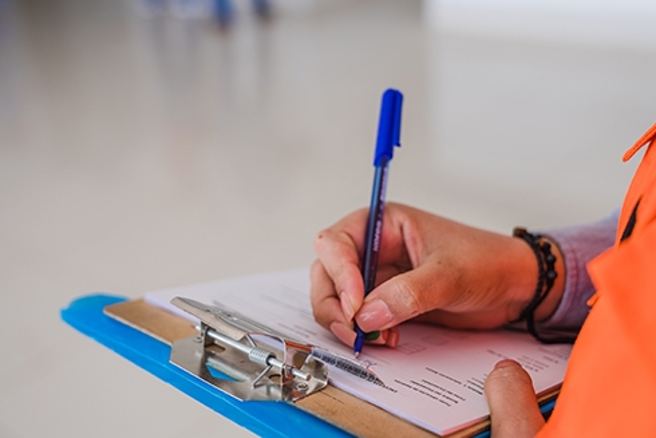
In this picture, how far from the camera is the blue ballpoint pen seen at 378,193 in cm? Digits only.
67.3

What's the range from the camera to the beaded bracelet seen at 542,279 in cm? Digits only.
69.2

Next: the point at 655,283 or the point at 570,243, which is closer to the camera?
point at 655,283

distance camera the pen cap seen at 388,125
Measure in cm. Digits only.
66.6

